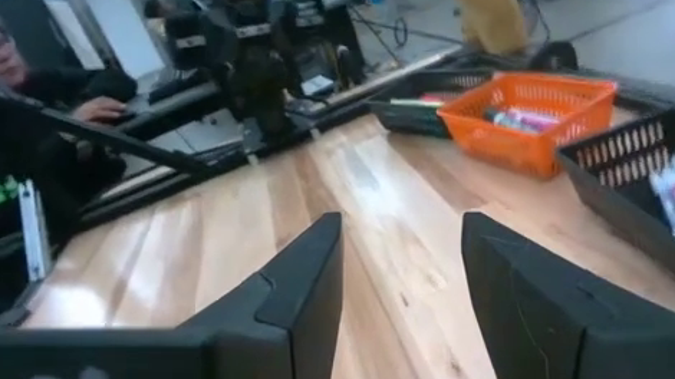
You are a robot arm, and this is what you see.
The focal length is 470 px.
gripper lateral delta to the orange basket near <520, 154> (inches) = right: 5.6
the orange basket near <520, 154> along-axis offset from the fingertips (inches) = 12.3
